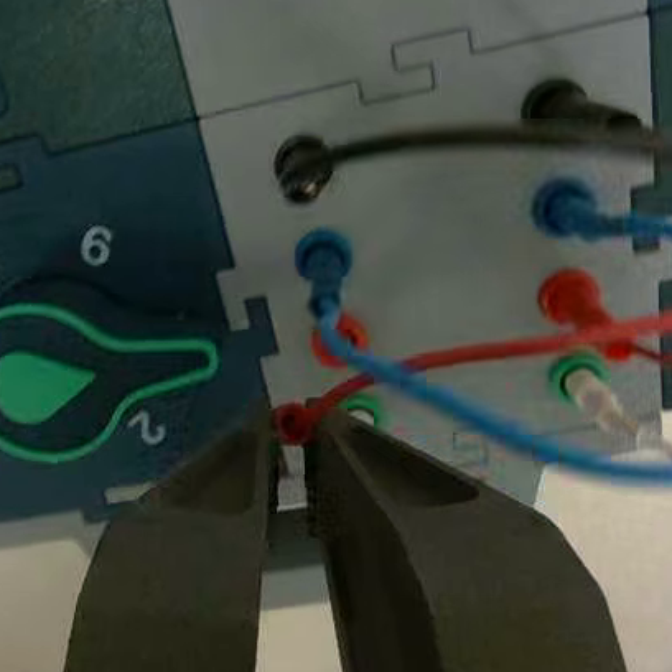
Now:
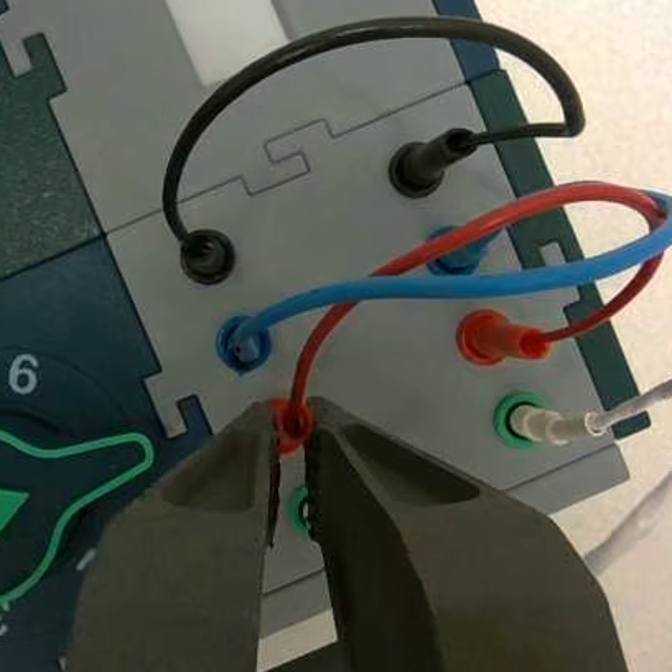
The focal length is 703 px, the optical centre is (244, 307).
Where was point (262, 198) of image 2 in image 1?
[375, 109]
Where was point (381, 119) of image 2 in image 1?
[534, 41]
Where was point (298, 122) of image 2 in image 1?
[438, 27]
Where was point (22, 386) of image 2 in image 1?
[94, 257]
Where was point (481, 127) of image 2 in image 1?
[646, 72]
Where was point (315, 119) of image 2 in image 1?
[458, 26]
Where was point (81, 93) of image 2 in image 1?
out of view
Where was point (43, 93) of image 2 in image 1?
out of view
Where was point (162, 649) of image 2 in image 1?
on the gripper
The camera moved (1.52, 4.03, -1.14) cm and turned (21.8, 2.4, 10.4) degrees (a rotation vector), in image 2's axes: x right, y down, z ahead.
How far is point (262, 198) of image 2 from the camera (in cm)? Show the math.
Match in image 1: (375, 109)
Lens distortion: small
Without the rotation = (375, 109) rotated by (-21.8, -2.4, -10.4) degrees = (328, 364)
Disparity in y = 364 - 198 = 166 px
Pixels from centre = 364 - 307 = 57 px
Depth = (focal length * move down - pixels from centre * move ahead) / disparity = (703 * 4.03 - 57 * (-1.14)) / 166 = (2833.09 - (-64.98)) / 166 = 2898.07 / 166 = 17.5 cm
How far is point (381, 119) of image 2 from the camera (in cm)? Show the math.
Match in image 1: (534, 41)
Lens distortion: small
Without the rotation = (534, 41) rotated by (-21.8, -2.4, -10.4) degrees = (455, 280)
Disparity in y = 280 - 119 = 161 px
Pixels from centre = 280 - 307 = -27 px
Depth = (focal length * move down - pixels from centre * move ahead) / disparity = (703 * 4.03 - (-27) * (-1.14)) / 161 = (2833.09 - 30.78) / 161 = 2802.31 / 161 = 17.4 cm
